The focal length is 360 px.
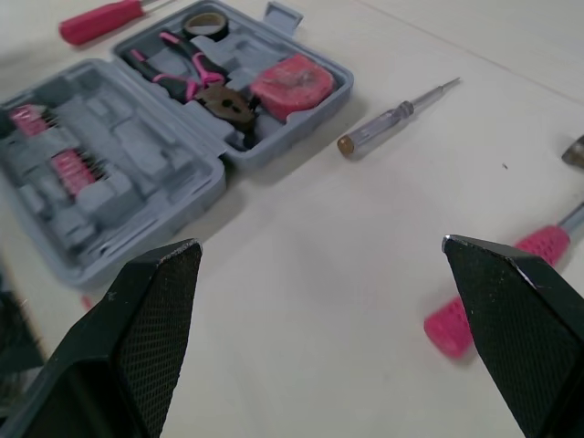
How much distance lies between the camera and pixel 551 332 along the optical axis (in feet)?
0.200

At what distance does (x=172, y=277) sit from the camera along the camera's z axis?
0.256 feet

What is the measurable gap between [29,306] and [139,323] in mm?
203

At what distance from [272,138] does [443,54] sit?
18.5 cm

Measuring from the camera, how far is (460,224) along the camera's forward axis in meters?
0.220

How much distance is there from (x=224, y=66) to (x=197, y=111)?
62mm

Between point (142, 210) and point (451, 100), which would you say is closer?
point (142, 210)

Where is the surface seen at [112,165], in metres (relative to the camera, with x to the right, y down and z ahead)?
(-0.129, -0.039, 0.254)

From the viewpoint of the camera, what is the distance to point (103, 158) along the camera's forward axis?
0.852ft

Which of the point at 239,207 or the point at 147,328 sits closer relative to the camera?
the point at 147,328

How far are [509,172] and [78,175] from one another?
0.965ft

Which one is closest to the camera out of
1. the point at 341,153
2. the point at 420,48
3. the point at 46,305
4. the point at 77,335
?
the point at 77,335

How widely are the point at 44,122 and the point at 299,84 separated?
203 millimetres

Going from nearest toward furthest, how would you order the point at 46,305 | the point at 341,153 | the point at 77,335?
the point at 77,335, the point at 46,305, the point at 341,153

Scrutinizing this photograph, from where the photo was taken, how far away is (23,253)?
23.2 centimetres

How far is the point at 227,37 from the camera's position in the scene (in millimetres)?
339

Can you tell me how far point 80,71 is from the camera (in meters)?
0.309

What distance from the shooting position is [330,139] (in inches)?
10.40

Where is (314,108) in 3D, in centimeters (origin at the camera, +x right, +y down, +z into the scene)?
(1.5, -8.2, 26.2)

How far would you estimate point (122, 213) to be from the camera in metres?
0.233

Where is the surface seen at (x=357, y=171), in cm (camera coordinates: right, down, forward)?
(4.4, -3.4, 24.8)

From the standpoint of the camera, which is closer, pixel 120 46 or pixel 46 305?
pixel 46 305

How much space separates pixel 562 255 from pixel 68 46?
462 millimetres
